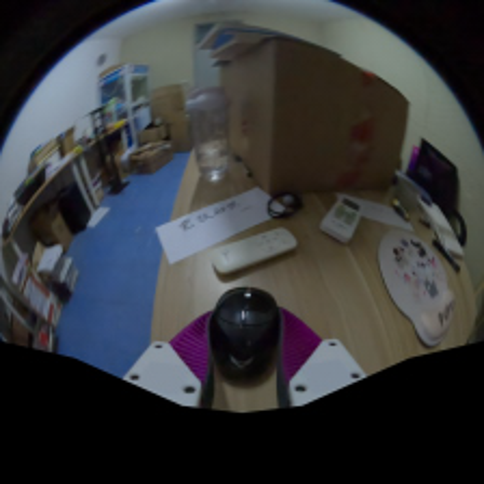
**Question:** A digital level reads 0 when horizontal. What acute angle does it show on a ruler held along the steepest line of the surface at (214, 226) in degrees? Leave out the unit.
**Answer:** 1

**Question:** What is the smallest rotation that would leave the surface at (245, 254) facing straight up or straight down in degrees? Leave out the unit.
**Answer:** 0

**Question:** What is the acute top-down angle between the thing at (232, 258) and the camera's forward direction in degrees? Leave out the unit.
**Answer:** 67

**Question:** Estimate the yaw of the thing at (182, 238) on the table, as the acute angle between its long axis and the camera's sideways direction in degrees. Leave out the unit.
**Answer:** 36

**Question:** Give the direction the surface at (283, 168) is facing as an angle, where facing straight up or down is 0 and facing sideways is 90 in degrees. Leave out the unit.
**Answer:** 88

